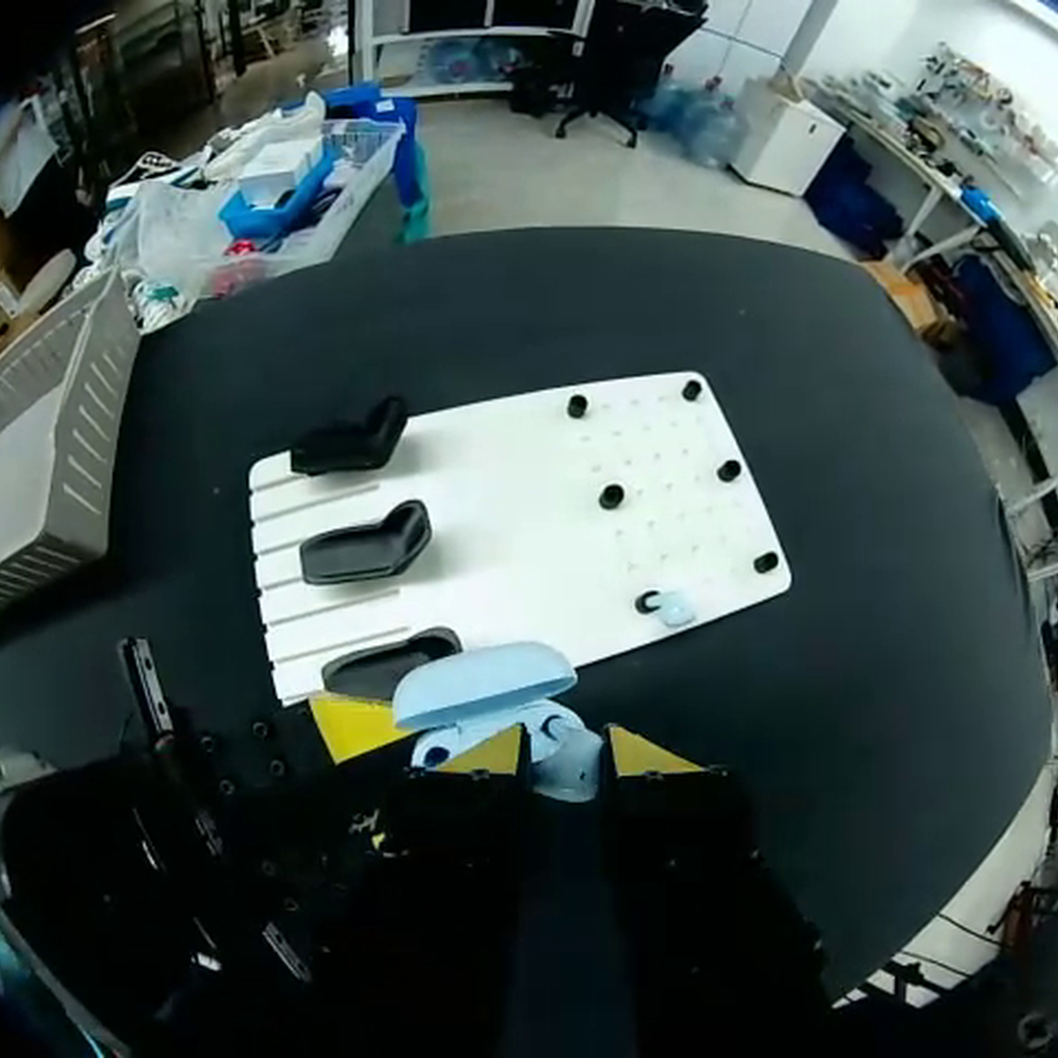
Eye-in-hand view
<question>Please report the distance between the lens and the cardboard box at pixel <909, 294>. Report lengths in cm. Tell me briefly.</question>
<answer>Looks like 142.1 centimeters.</answer>
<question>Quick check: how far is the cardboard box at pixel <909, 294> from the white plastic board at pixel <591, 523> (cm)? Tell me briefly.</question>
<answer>Somewhere around 222.5 centimeters.</answer>
